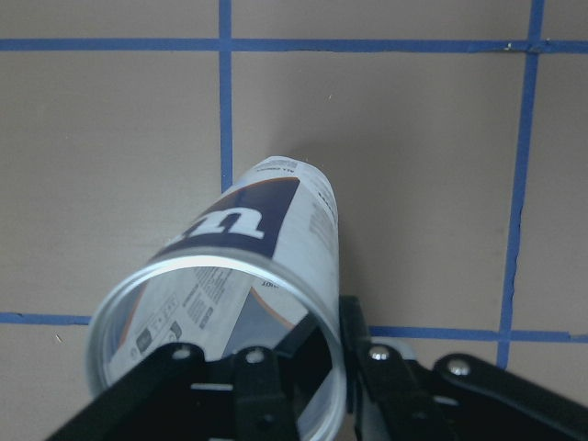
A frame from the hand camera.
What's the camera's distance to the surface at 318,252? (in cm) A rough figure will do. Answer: 17
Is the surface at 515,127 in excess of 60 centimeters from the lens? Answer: No.
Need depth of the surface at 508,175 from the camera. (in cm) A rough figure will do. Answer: 35
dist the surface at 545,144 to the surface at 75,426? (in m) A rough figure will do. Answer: 0.37
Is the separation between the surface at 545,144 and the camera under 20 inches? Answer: Yes.
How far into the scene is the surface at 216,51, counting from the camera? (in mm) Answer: 344
